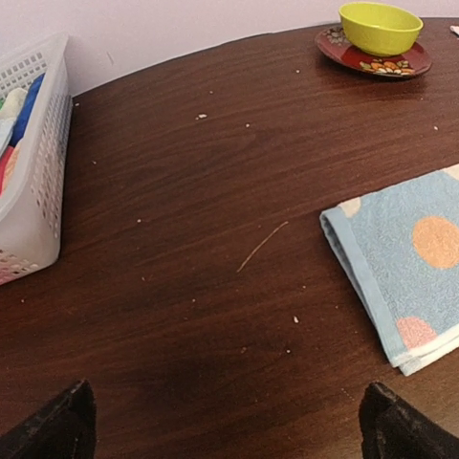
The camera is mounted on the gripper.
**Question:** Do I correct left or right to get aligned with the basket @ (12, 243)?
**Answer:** left

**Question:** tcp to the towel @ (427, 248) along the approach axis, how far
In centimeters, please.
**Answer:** 11.9cm

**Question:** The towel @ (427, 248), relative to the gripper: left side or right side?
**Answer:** right

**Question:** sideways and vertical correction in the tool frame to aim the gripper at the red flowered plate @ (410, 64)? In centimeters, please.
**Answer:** 23.7cm to the right, 15.8cm up

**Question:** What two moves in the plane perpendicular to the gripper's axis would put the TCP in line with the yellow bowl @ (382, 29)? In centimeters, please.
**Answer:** 17.9cm to the right, 19.0cm up

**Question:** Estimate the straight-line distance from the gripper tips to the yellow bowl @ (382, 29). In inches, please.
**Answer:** 15.7in

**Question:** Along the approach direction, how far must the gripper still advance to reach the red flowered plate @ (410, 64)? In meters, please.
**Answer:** 0.331m

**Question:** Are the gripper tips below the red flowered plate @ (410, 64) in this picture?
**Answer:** yes

